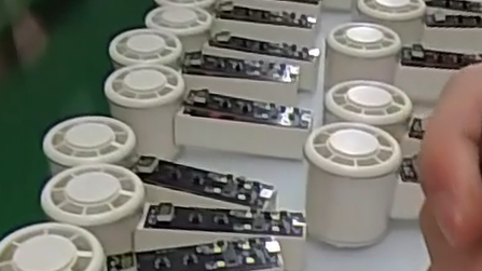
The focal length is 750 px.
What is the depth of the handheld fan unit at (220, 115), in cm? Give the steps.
Endpoints: (104, 95), (301, 156)
Physical size ≈ 15.4 cm
Apparent size = √((301 - 104)² + (156 - 95)²) = 206 px
Distance from the camera = focal length × physical size / apparent size = 750 × 15.4 / 206 = 56.1 cm
